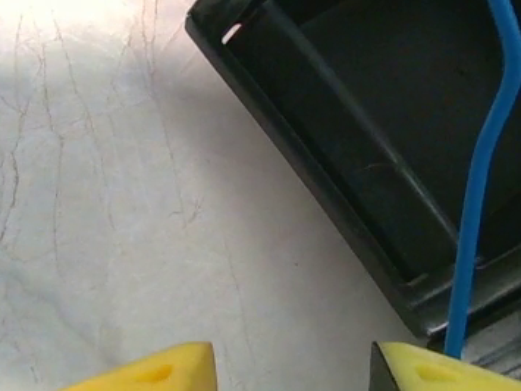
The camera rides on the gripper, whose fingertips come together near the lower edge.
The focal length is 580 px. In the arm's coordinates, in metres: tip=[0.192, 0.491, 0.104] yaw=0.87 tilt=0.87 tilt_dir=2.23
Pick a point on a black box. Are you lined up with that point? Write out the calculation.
Black box: at (307, 138)
Going straight down, the gripper lands at: (222, 381)
Gap right in the picture ~ 0.018 m
Gap up in the picture ~ 0.065 m
Picture right, in the arm's axes = (cos(yaw), sin(yaw)) = (cos(0.87), sin(0.87)) = (0.645, 0.764)
Picture up, in the arm's axes = (-sin(yaw), cos(yaw)) = (-0.764, 0.645)
Move = gap right * picture right + gap up * picture up = 0.018 * (0.645, 0.764) + 0.065 * (-0.764, 0.645) = (-0.038, 0.056) m
Goal = tip + move = (0.192, 0.491) + (-0.038, 0.056) = (0.154, 0.547) m
Distance to move = sqrt((-0.038)**2 + 0.056**2) = 0.068 m
Lined up (within 0.02 m)? 0.068 >= 0.02, so no
